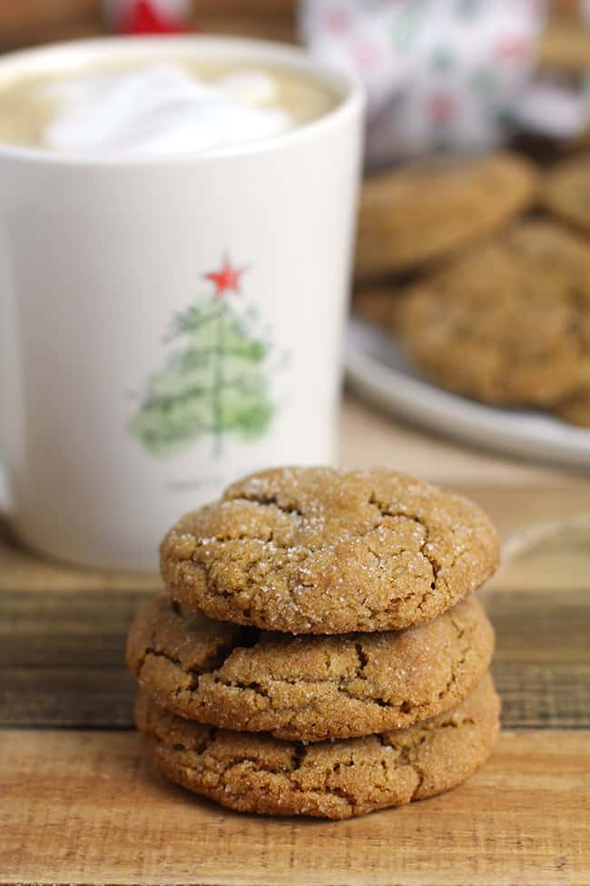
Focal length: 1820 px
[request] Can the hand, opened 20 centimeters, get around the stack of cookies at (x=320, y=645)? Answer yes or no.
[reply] Yes
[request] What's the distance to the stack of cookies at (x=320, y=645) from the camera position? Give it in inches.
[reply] 14 inches
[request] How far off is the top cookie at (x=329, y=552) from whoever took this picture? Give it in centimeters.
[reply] 36 centimeters
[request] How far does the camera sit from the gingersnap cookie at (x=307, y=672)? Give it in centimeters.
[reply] 36 centimeters
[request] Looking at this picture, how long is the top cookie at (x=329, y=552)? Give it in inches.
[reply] 3 inches
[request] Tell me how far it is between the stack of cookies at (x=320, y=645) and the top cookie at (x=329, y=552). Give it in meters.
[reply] 0.02 meters
